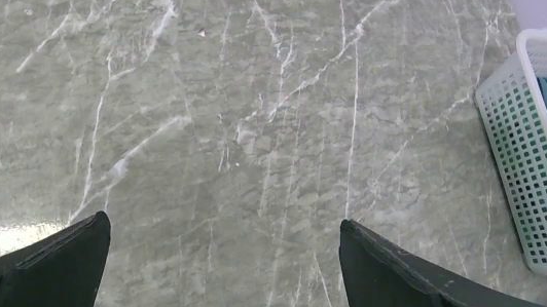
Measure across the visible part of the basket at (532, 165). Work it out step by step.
Actual span ≈ 28.6 cm
Edge pixels: (522, 31), (522, 246)
Span in the image = 246 - 31 = 215 px
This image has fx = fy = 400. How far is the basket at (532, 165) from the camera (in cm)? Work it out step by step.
Depth = focal length * actual span / span in the image = 400 * 28.6 / 215 = 53.2 cm
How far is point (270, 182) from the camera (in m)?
0.439
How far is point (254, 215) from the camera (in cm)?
42.2
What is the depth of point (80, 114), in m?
0.385
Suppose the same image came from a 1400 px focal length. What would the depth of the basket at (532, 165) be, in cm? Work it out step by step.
Depth = focal length * actual span / span in the image = 1400 * 28.6 / 215 = 186.2 cm
